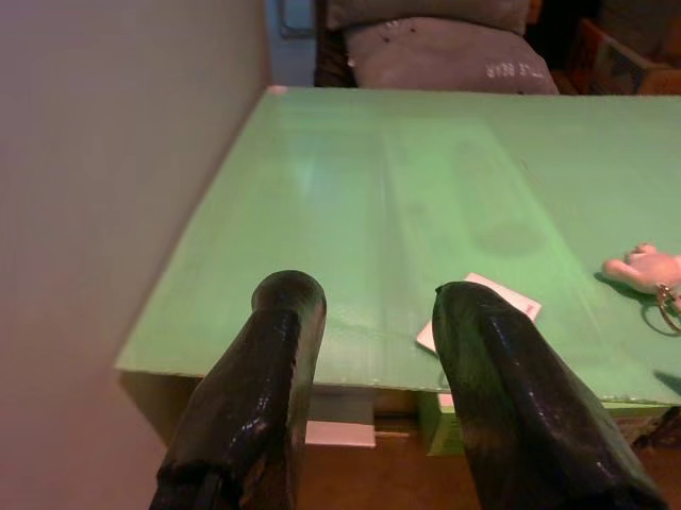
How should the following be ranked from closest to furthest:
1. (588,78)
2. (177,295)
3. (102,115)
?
(102,115) → (177,295) → (588,78)

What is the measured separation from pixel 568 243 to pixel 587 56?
1091 millimetres

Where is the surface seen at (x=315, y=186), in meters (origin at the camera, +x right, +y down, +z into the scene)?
(-0.029, -0.068, 0.423)

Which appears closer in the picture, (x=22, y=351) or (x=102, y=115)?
(x=22, y=351)

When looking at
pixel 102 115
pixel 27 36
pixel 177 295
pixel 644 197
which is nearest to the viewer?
pixel 27 36

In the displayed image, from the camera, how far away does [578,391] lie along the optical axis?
0.063 meters

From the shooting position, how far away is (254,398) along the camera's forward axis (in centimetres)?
6.1

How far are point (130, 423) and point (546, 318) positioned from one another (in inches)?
11.15

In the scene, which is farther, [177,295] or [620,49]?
[620,49]

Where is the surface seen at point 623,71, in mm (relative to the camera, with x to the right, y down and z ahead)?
(664, -444, 1033)

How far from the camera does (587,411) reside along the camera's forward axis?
60 mm

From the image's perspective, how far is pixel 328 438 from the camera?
0.277 m

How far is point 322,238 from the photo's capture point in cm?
36.1

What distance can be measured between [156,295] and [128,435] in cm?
9.2

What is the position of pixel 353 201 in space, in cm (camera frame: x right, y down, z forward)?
(0.8, -5.1, 40.4)

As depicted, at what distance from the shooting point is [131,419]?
279 millimetres

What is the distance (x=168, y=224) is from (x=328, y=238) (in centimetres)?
12.5

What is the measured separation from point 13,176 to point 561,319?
12.44 inches

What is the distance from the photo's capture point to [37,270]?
0.193 metres

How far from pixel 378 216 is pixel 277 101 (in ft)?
0.970

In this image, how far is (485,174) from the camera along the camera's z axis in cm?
44.4

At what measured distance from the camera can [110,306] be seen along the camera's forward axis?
25.5 centimetres

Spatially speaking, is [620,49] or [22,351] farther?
[620,49]
